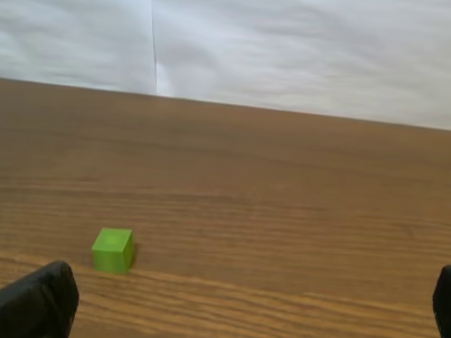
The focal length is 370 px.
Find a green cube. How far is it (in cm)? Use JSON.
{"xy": [113, 250], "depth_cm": 30.6}
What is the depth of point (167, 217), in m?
0.380
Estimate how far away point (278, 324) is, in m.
0.285
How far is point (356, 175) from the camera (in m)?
0.478
